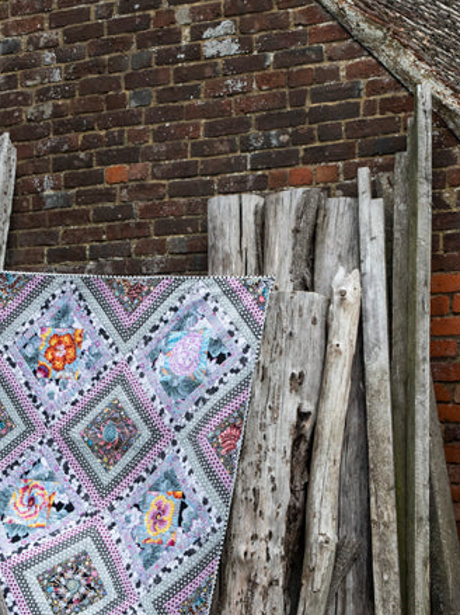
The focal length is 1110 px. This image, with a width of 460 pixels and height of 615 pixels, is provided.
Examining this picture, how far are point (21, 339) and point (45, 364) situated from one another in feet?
0.59

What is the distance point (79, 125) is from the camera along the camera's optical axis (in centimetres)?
596

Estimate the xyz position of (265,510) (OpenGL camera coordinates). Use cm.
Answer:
(15, -82, -449)

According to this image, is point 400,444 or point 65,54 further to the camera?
point 65,54

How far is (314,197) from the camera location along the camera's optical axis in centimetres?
495

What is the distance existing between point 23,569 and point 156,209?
198 centimetres

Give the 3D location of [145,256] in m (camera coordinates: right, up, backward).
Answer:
(-0.43, 0.26, -5.69)

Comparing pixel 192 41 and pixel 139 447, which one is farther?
pixel 192 41

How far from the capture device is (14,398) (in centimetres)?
502

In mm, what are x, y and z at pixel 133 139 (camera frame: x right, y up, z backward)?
(-499, 866, -5806)

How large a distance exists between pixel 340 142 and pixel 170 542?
2.03 metres

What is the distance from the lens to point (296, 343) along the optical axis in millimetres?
4641

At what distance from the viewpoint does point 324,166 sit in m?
5.33

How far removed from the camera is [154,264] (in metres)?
5.65

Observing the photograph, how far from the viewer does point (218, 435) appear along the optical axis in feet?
15.1

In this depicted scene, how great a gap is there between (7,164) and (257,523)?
2572mm

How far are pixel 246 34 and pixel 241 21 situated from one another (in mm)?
71

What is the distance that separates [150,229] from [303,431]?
1.61 metres

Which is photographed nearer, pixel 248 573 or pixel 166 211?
pixel 248 573

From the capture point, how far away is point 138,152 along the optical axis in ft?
19.0

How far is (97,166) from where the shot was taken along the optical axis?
589 centimetres
